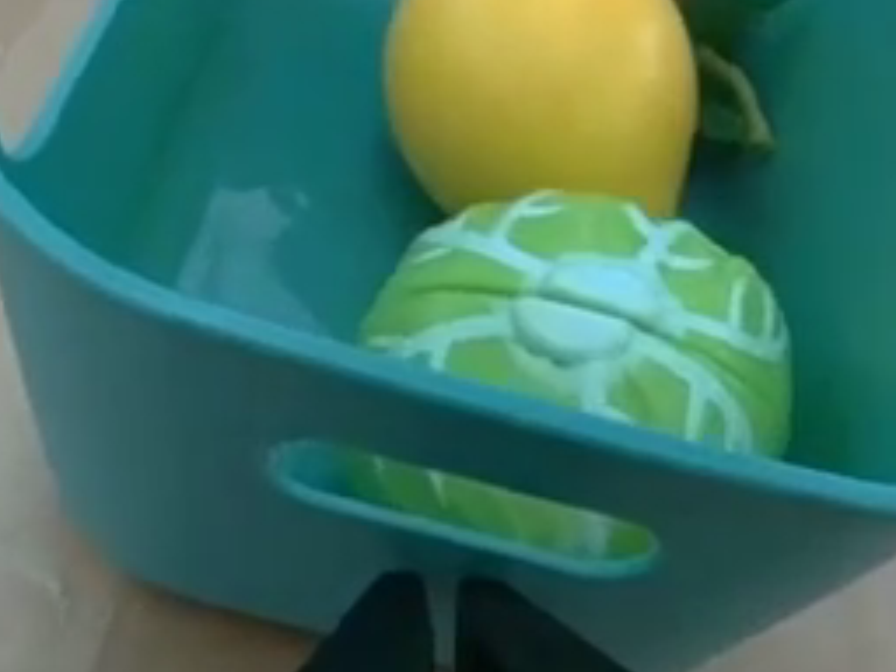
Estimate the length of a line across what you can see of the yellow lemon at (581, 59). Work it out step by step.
Actual size ≈ 4.2 cm
Edges: (386, 56), (690, 61)
Size in pixels = √((690 − 386)² + (61 − 56)²) = 304 px
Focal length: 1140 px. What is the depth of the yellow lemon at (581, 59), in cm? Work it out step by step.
Distance = focal length × actual size / size in pixels = 1140 × 4.2 / 304 = 15.8 cm
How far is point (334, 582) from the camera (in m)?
0.116
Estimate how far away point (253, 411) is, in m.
0.090
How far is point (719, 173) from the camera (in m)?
0.185
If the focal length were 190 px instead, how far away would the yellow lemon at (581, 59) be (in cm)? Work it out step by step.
Distance = focal length × actual size / size in pixels = 190 × 4.2 / 304 = 2.6 cm
